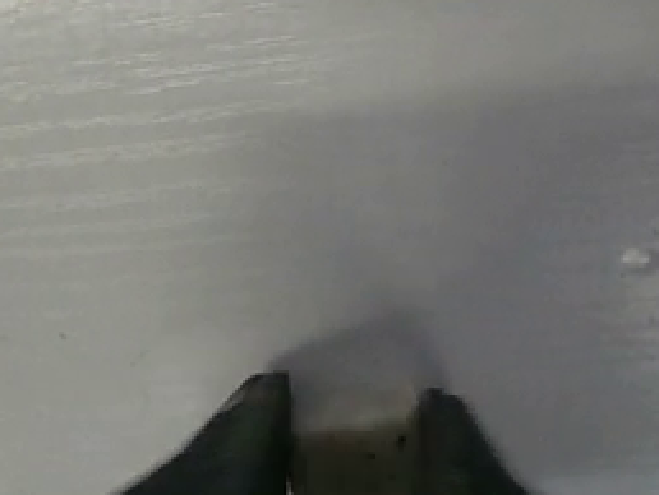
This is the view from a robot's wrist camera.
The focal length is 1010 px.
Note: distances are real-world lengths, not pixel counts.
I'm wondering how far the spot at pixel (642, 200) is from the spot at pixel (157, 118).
6.9 cm.
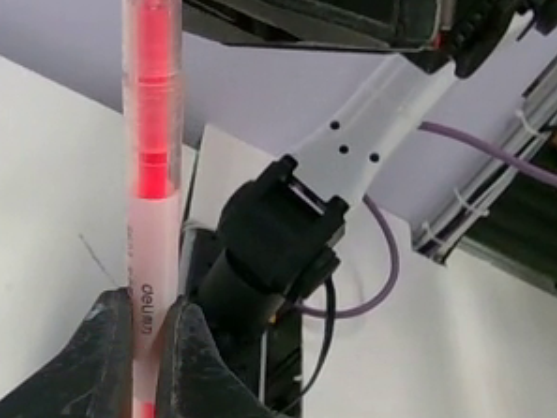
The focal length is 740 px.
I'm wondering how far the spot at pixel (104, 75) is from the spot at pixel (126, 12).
71.0 cm.
